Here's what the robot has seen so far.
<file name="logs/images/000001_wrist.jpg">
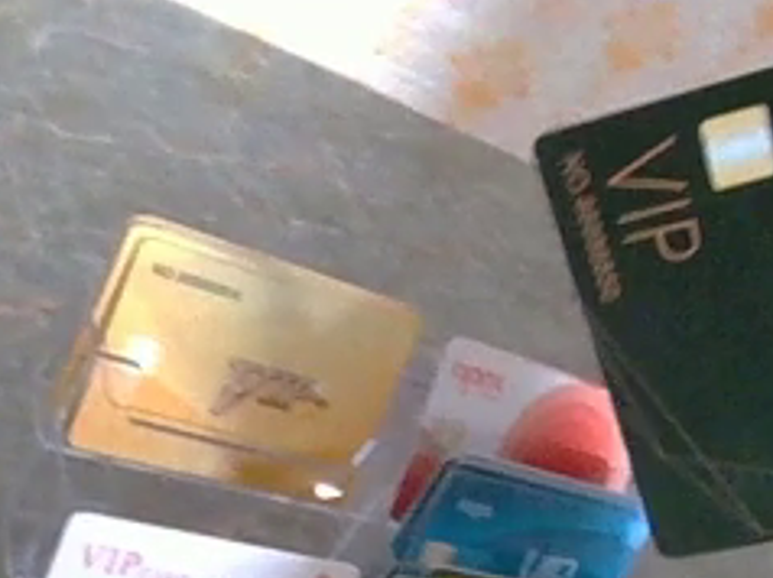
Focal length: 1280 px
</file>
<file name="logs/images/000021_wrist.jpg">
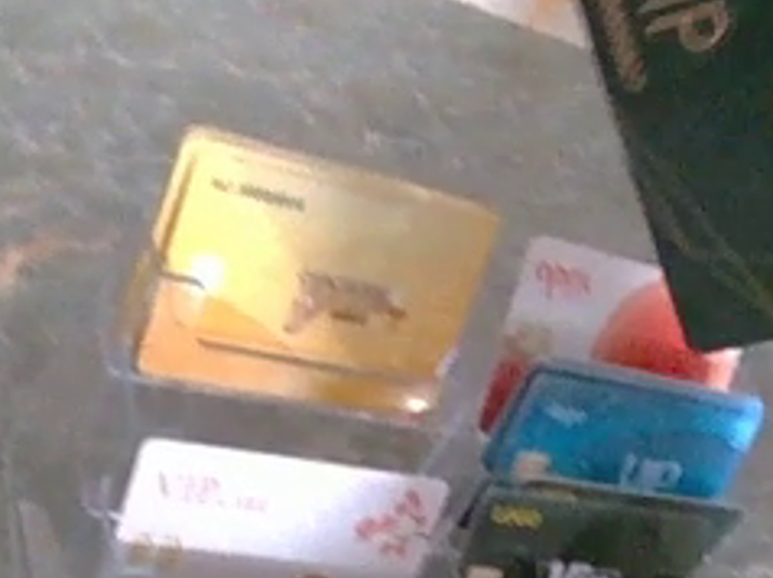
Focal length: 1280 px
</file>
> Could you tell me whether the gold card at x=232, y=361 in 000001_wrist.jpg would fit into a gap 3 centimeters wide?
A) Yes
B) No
B)
